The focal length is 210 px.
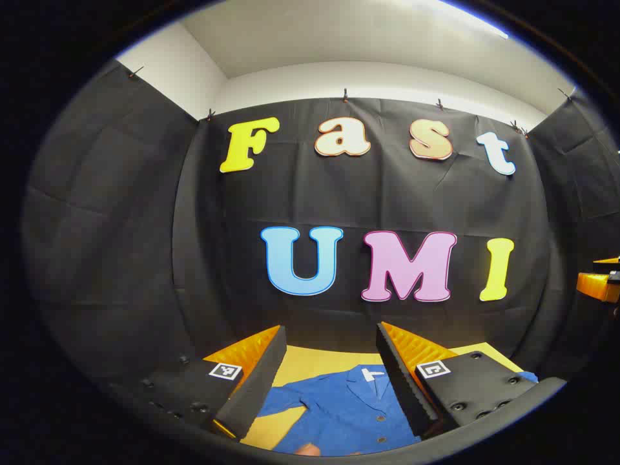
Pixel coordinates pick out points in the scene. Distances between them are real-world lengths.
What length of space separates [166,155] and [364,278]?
44.89 inches

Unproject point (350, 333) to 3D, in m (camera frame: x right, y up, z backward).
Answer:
(0.163, -0.487, -0.767)

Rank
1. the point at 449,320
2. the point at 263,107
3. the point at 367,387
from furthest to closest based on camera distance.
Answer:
the point at 263,107 > the point at 449,320 > the point at 367,387

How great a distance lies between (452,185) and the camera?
0.634 metres

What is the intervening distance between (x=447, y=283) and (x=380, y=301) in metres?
0.281

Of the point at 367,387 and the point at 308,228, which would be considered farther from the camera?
the point at 308,228

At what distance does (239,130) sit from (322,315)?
1.055m

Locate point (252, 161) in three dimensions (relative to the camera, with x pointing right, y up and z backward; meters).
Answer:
(-0.265, 0.360, -0.857)

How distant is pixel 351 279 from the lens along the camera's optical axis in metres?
0.772

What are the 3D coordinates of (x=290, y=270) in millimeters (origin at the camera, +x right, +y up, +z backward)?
(-78, -171, -809)

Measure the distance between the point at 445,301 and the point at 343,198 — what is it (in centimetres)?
62.4

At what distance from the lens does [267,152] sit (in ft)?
2.781

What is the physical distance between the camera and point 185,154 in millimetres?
894

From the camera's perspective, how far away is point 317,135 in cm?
82.0

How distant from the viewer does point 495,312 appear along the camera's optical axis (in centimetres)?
53.3

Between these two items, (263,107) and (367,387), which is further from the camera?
(263,107)

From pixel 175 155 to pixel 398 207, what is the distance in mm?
1102

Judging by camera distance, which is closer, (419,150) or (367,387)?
(367,387)

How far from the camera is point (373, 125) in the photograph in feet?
2.463

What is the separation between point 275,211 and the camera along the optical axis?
0.833 meters

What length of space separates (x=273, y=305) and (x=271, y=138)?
84.1cm

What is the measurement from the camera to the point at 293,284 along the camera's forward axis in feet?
2.645

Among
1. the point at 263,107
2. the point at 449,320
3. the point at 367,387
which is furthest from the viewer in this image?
the point at 263,107
